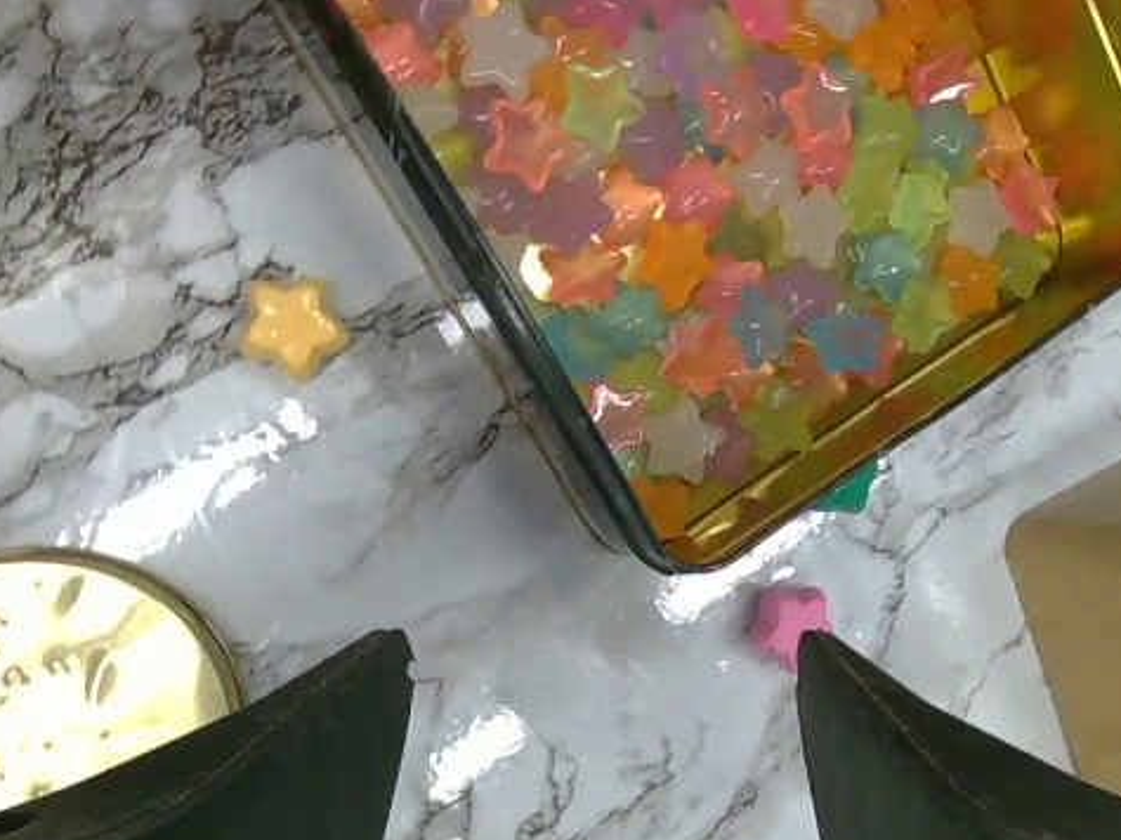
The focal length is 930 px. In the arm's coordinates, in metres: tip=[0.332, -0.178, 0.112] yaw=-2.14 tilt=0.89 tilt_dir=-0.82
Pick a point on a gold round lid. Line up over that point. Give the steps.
Gold round lid: at (31, 668)
Spot straight below the gripper: (503, 601)
Error right in the image ~ -0.105 m
Error up in the image ~ -0.012 m
Image right, in the arm's axes = (cos(yaw), sin(yaw)) = (cos(-2.14), sin(-2.14)) = (-0.539, -0.842)
Image up, in the arm's axes = (-sin(yaw), cos(yaw)) = (0.842, -0.539)
Move = error right * image right + error up * image up = -0.105 * (-0.539, -0.842) + (-0.012) * (0.842, -0.539) = (0.046, 0.095) m
New position = tip + move = (0.332, -0.178) + (0.046, 0.095) = (0.378, -0.083) m
Length of the move = sqrt(0.046**2 + 0.095**2) = 0.106 m
Lined up already (within 0.02 m)? 0.106 >= 0.02, so no
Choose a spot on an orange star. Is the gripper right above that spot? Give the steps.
Orange star: at (678, 265)
Spot straight below the gripper: (503, 601)
Error right in the image ~ 0.042 m
Error up in the image ~ 0.085 m
Image right, in the arm's axes = (cos(yaw), sin(yaw)) = (cos(-2.14), sin(-2.14)) = (-0.539, -0.842)
Image up, in the arm's axes = (-sin(yaw), cos(yaw)) = (0.842, -0.539)
Move = error right * image right + error up * image up = 0.042 * (-0.539, -0.842) + 0.085 * (0.842, -0.539) = (0.049, -0.081) m
New position = tip + move = (0.332, -0.178) + (0.049, -0.081) = (0.381, -0.259) m
Length of the move = sqrt(0.049**2 + (-0.081)**2) = 0.095 m
Lined up (within 0.02 m)? 0.095 >= 0.02, so no
